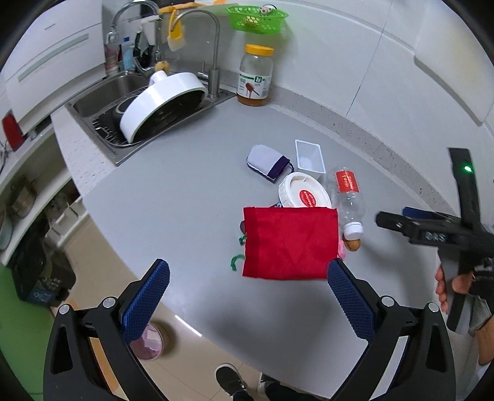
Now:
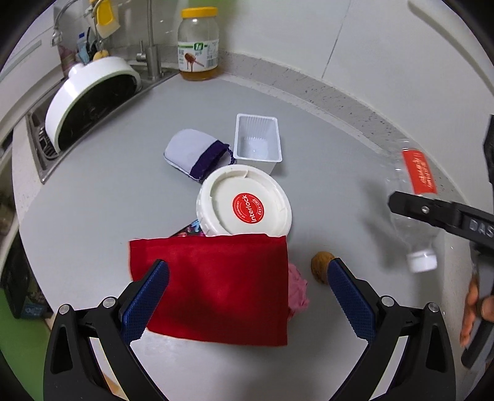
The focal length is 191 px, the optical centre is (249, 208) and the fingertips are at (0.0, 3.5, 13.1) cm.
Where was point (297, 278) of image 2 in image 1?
[340, 241]
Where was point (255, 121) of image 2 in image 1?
[306, 145]
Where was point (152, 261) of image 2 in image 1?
[260, 220]
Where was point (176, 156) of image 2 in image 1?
[256, 162]
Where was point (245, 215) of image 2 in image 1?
[306, 202]
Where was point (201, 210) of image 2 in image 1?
[285, 195]
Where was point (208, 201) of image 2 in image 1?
[290, 190]
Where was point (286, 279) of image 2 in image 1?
[337, 238]
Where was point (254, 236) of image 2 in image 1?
[321, 208]
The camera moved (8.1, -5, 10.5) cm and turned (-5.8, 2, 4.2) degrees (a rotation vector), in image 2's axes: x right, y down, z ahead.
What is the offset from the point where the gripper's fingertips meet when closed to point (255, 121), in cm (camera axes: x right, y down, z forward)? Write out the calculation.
Match in image 1: (306, 145)
Lens distortion: too large to triangulate
Depth by eye ≈ 23.3 cm
Right of the camera ≈ 0.8 cm
Down from the camera ≈ -11.5 cm
Offset = (right, down, depth) - fingertips = (0.8, -11.5, 23.3) - (0.0, 3.5, 13.1) = (0.8, -15.0, 10.2) cm
If I closed now, would that point be between the fingertips? no
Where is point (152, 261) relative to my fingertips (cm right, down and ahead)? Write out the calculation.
Match in image 1: (260, 220)
Lens distortion: too large to triangulate
Depth by eye ≈ 12.9 cm
Right of the camera ≈ -7.4 cm
Down from the camera ≈ 4.0 cm
Offset = (right, down, depth) - fingertips = (-7.4, 4.0, 12.9) - (0.0, 3.5, 13.1) = (-7.4, 0.5, -0.2) cm
If I closed now, would that point be between the fingertips? no
